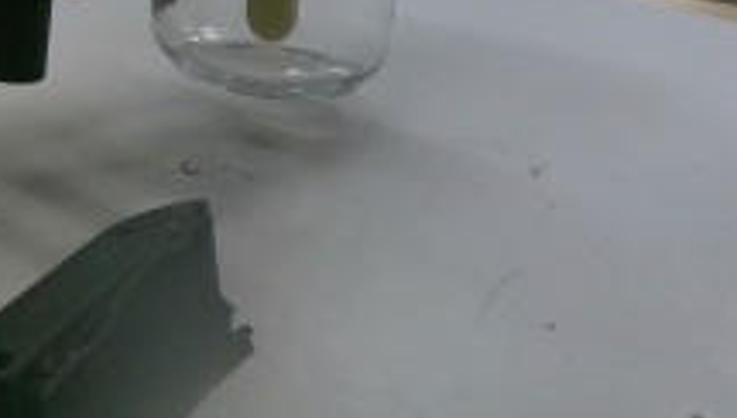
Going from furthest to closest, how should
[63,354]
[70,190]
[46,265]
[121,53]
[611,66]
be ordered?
[121,53] > [611,66] > [70,190] > [46,265] > [63,354]

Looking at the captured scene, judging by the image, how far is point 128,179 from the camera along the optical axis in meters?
0.291

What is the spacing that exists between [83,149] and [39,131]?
0.090 feet

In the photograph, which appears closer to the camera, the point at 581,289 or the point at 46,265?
the point at 581,289

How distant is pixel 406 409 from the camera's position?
7.29 inches

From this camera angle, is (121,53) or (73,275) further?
(121,53)

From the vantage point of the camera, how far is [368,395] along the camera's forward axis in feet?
0.624

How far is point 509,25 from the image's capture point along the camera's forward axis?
0.416 m

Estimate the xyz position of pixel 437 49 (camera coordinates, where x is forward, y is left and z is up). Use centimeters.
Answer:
(38.9, -3.7, 8.4)

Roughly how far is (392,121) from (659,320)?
0.502 ft

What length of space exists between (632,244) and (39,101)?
10.51 inches

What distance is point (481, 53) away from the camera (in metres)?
0.380

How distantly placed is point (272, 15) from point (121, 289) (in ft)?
0.631

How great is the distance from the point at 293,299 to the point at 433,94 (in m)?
0.151

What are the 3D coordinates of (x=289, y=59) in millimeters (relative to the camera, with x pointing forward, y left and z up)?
(264, 26, 52)

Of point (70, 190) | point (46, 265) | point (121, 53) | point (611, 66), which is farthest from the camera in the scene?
point (121, 53)

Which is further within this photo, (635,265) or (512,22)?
(512,22)

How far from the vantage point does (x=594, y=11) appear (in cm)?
43.0

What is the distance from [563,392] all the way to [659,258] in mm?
68

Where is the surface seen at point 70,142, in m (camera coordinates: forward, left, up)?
(0.319, 0.117, 0.027)

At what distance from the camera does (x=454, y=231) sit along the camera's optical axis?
247 mm

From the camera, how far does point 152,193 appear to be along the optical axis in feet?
0.925

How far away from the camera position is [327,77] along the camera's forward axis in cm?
27.2
